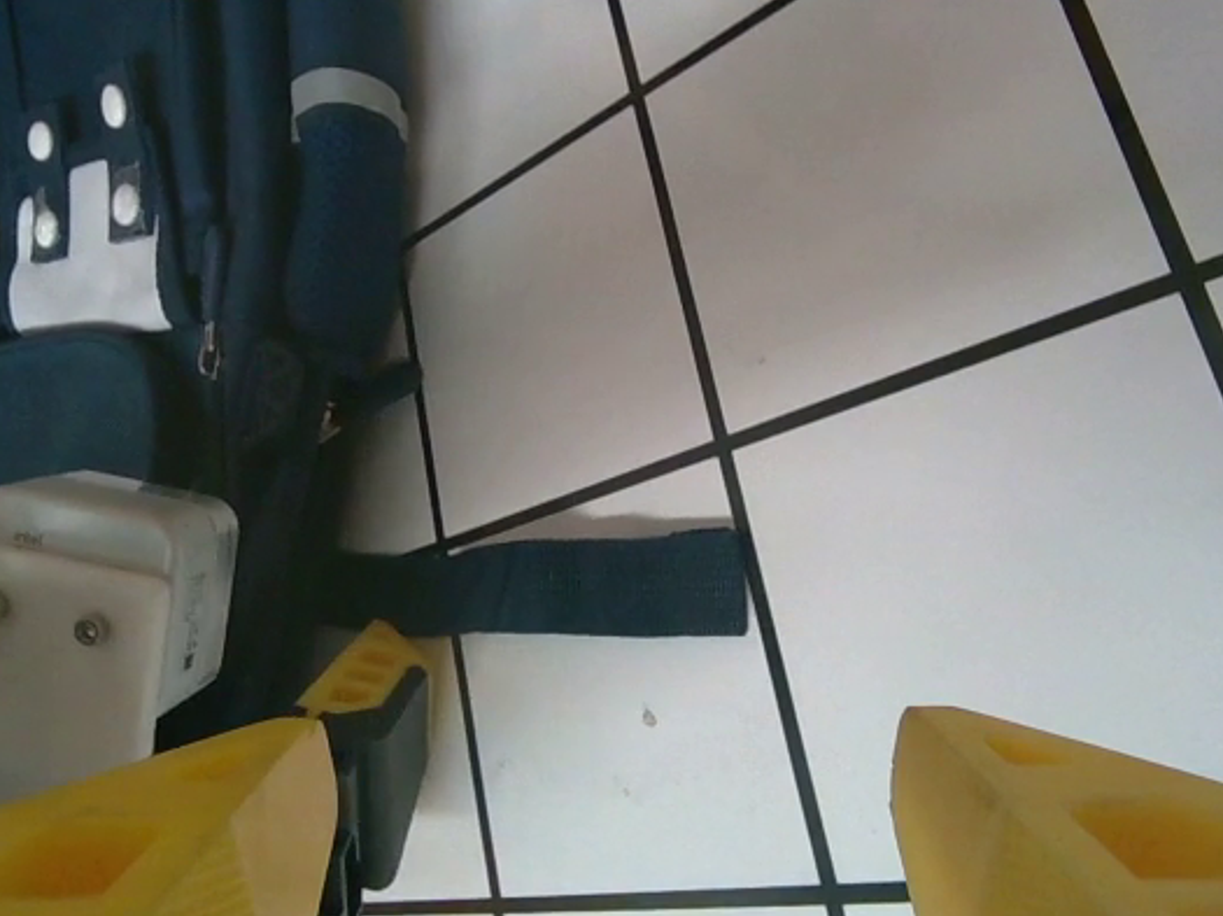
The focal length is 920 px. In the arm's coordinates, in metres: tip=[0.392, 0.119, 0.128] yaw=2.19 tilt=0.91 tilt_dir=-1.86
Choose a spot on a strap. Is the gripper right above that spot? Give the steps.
Strap: at (674, 586)
Spot straight below the gripper: (967, 684)
Gap right in the picture ≈ -0.066 m
Gap up in the picture ≈ 0.021 m
Picture right, in the arm's axes = (cos(yaw), sin(yaw)) = (cos(2.19), sin(2.19)) = (-0.580, 0.814)
Picture up, in the arm's axes = (-sin(yaw), cos(yaw)) = (-0.814, -0.580)
Move = gap right × picture right + gap up × picture up = -0.066 × (-0.580, 0.814) + 0.021 × (-0.814, -0.580) = (0.021, -0.066) m
Goal = tip + move = (0.392, 0.119) + (0.021, -0.066) = (0.413, 0.053) m
Distance to move = √(0.021² + (-0.066)²) = 0.069 m
Lined up (within 0.02 m)? 0.069 ≥ 0.02, so no
